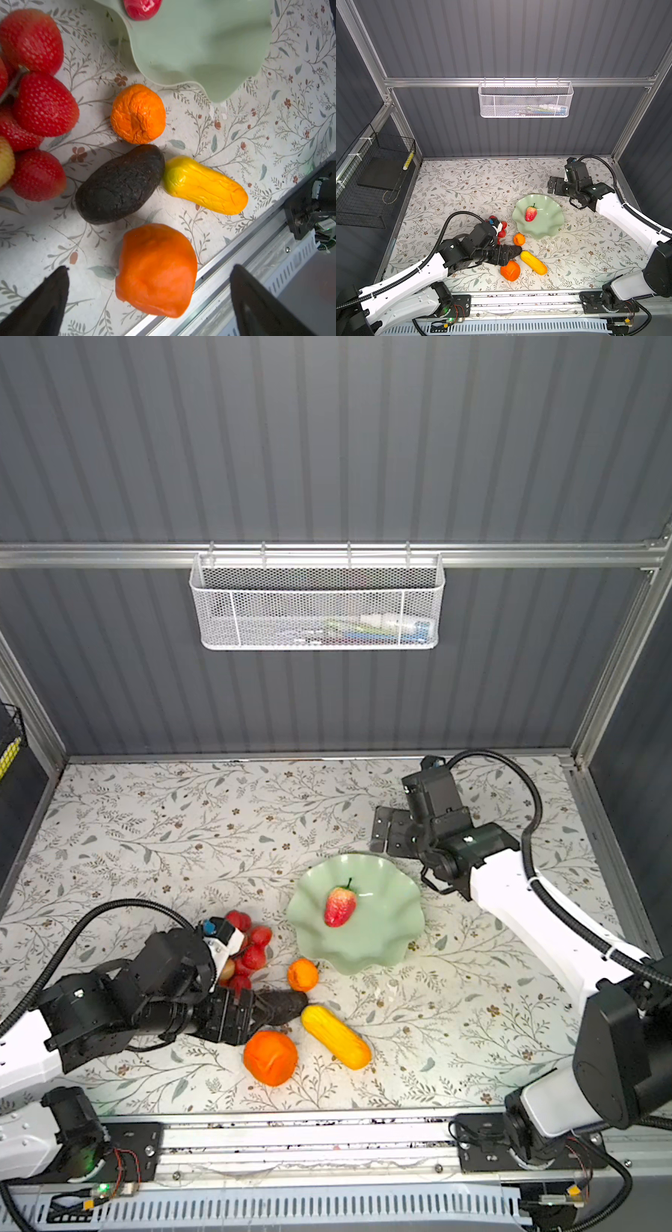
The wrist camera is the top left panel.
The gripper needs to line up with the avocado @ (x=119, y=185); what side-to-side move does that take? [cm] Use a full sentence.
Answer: The horizontal offset in the image from the tool tip to the avocado @ (x=119, y=185) is 2.1 centimeters to the left.
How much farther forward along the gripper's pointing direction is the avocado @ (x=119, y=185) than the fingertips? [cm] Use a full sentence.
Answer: The fingertips would draw level with the avocado @ (x=119, y=185) after a forward move of 6.7 centimeters.
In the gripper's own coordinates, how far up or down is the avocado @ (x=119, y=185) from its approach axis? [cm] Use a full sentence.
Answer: To bring the jaws onto the avocado @ (x=119, y=185) vertically in the wrist view, the gripper should travel 0.9 centimeters up.
